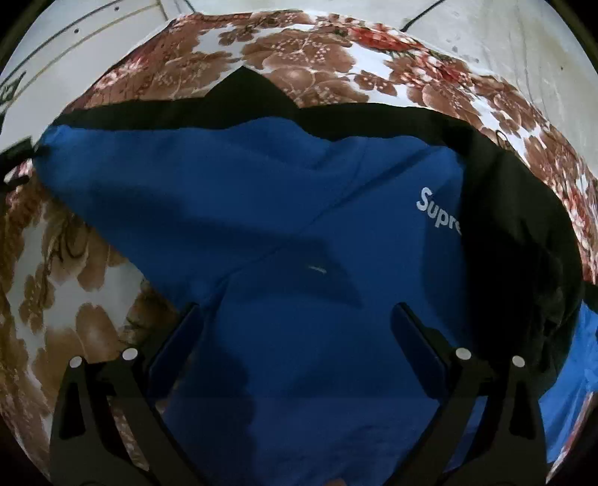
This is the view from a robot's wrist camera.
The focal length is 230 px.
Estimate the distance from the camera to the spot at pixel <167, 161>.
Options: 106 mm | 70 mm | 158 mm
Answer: 158 mm
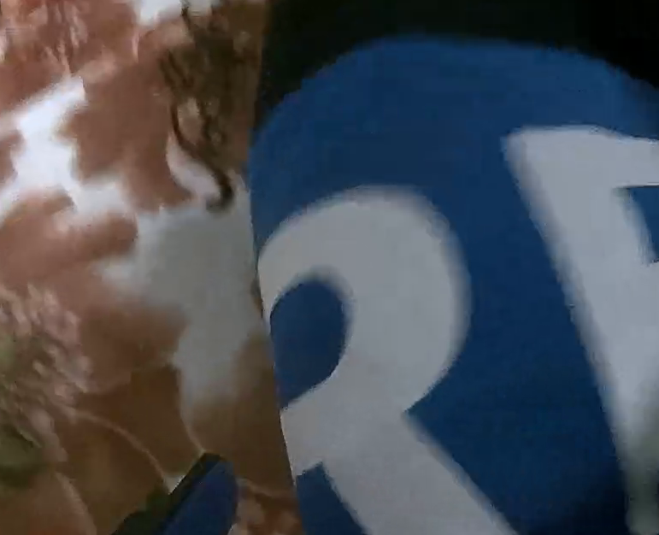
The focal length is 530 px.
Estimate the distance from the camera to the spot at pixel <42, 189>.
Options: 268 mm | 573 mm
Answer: 268 mm
